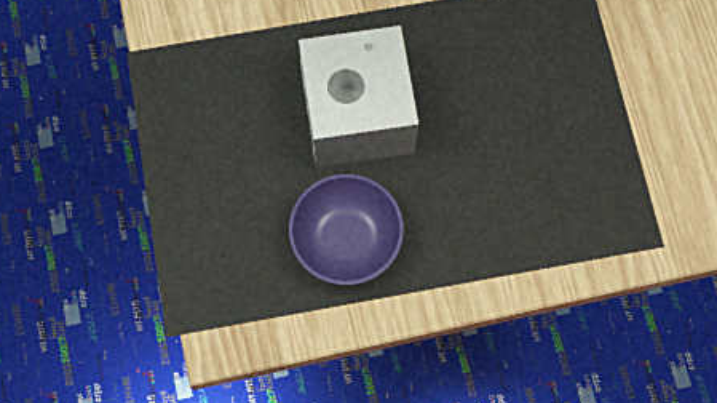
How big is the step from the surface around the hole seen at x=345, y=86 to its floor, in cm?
approx. 4 cm
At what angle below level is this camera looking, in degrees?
approx. 73°
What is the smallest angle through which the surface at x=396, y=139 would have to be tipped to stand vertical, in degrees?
approx. 0°
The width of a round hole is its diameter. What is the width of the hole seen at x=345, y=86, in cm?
approx. 3 cm
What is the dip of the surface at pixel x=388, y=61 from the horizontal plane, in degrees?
approx. 0°
